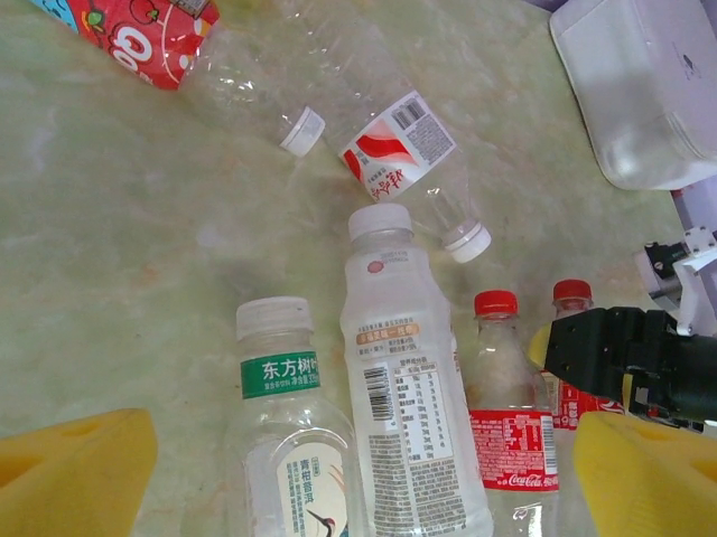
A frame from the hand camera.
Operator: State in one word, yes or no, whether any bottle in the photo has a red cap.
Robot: Yes
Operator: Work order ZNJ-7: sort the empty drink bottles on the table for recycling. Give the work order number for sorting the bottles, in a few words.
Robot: Work order ZNJ-7
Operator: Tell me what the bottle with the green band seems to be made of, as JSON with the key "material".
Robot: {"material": "clear plastic"}
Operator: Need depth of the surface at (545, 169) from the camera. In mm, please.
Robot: 464 mm.
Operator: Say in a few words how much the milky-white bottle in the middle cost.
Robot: Can't tell from the photo.
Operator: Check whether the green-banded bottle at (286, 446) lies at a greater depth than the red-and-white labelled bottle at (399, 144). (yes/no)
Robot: No.
